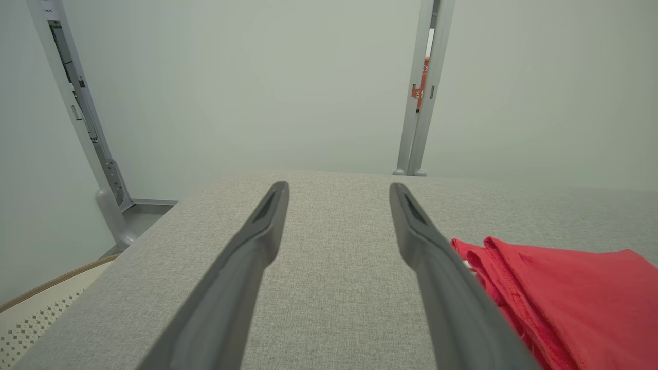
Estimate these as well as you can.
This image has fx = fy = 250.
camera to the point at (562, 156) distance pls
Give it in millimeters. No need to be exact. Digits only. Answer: 756
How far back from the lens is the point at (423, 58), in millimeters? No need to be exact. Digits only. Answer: 670
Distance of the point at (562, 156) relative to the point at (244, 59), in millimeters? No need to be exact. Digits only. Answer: 998
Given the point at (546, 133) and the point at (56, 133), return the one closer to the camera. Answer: point at (56, 133)
